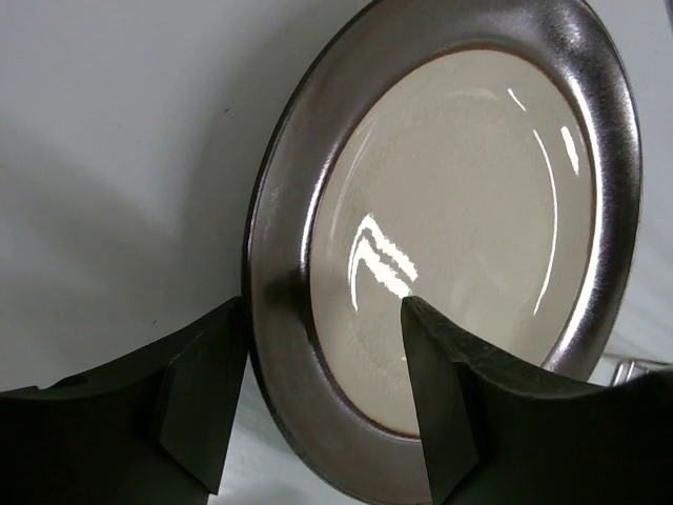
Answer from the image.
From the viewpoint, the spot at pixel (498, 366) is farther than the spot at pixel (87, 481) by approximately 2.2 centimeters.
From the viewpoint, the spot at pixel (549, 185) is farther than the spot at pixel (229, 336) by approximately 9.4 centimeters.
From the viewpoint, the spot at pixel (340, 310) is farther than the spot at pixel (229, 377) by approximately 3.4 centimeters.
